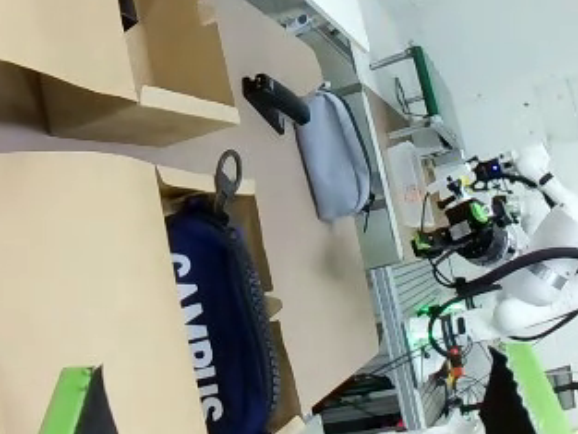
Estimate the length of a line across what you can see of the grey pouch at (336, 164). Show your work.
Physical size ≈ 22.1 cm
Edge pixels: (317, 92), (351, 215)
Size in the image = √((351 - 317)² + (215 - 92)²) = 128 px
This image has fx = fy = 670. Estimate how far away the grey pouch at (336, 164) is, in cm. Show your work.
Depth = focal length × physical size / size in the image = 670 × 22.1 / 128 = 115.7 cm
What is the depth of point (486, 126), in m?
3.46
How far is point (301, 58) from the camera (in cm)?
117.8
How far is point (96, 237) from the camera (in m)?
0.40
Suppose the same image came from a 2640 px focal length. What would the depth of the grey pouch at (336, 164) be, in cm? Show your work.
Depth = focal length × physical size / size in the image = 2640 × 22.1 / 128 = 455.8 cm
